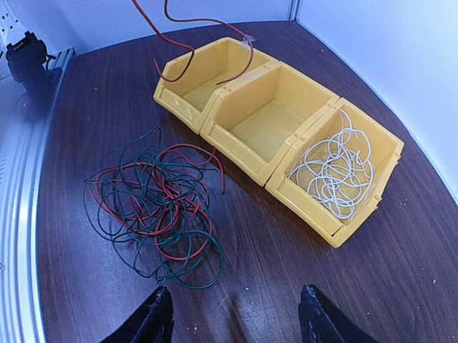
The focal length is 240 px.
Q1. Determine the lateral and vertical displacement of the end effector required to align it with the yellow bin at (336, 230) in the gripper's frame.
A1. 120 mm right; 83 mm down.

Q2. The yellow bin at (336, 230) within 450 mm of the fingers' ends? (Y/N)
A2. Y.

